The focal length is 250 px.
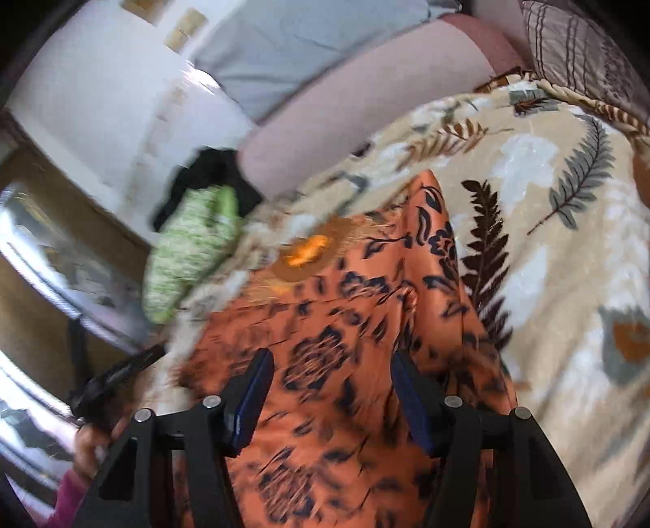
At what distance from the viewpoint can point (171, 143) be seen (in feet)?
2.454

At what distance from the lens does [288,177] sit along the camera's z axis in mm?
538

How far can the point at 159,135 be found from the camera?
711 millimetres

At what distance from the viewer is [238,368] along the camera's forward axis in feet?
0.972

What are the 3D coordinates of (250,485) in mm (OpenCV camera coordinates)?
(-85, 214, 195)

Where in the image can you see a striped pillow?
(576, 41)

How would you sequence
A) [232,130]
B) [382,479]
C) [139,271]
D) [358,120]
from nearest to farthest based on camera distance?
1. [382,479]
2. [358,120]
3. [232,130]
4. [139,271]

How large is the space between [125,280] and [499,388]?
1.487 m

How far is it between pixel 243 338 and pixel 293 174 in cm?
39.1

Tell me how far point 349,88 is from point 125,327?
1.361m

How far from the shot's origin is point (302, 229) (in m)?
0.443

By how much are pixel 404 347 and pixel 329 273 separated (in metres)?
0.146

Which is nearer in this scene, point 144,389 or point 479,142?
point 479,142

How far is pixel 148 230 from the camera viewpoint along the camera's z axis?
113.6 cm

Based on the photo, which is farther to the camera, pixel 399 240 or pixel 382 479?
pixel 399 240

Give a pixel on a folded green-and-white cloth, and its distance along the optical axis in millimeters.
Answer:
[190, 252], 577 millimeters

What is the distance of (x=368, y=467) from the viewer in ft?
0.489

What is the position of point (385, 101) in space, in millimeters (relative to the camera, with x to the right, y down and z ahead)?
(107, -357, 377)

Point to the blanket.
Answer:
(548, 182)

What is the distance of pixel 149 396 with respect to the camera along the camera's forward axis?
56.7 cm
